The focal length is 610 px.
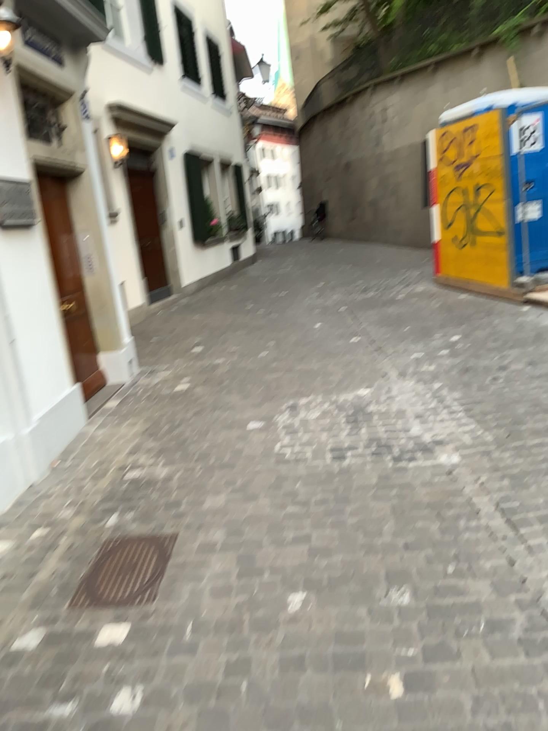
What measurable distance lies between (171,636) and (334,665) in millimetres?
606

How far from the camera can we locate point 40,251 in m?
3.96

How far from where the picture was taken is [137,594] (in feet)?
8.13

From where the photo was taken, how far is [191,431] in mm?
4188

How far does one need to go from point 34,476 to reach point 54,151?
2529mm

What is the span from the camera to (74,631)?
90.0 inches

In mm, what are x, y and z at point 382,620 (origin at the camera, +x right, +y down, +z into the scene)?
(384, 917, 2178)

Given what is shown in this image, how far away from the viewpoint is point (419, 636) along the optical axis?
2080mm

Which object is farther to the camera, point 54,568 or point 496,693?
point 54,568

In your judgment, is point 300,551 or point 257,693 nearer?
point 257,693

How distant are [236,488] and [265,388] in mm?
1744

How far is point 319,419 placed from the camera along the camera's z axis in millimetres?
4207

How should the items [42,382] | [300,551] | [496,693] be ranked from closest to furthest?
1. [496,693]
2. [300,551]
3. [42,382]

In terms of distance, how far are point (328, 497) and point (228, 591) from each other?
847 mm

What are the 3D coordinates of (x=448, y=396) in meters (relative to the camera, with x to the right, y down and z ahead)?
(1.26, 0.24, 4.43)

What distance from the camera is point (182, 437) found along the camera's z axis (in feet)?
13.5

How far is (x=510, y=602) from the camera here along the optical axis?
2.22 meters

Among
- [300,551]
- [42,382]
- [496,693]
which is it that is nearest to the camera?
[496,693]

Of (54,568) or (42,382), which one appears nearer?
(54,568)

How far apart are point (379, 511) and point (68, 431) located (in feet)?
7.70

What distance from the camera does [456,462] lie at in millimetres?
3365

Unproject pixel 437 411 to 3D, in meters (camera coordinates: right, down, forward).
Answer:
(1.11, 0.33, 4.18)

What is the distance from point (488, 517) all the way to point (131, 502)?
71.1 inches
